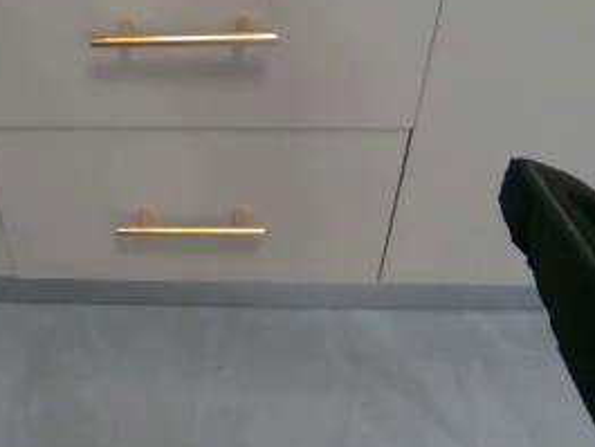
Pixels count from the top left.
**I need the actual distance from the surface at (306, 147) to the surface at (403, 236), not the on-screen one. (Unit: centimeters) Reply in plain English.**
The direct distance between the surface at (306, 147) and the surface at (403, 236) works out to 17.1 centimeters.

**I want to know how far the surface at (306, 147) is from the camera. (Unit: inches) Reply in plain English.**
The camera is separated from the surface at (306, 147) by 27.8 inches.

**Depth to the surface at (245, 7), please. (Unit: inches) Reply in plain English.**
The range from the camera to the surface at (245, 7) is 23.2 inches.

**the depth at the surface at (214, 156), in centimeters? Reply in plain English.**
Seen from the camera, the surface at (214, 156) lies at a depth of 70.2 centimeters.

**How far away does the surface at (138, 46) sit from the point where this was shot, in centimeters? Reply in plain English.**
The estimated depth of the surface at (138, 46) from the camera is 57.2 centimeters.

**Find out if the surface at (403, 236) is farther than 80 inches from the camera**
nope

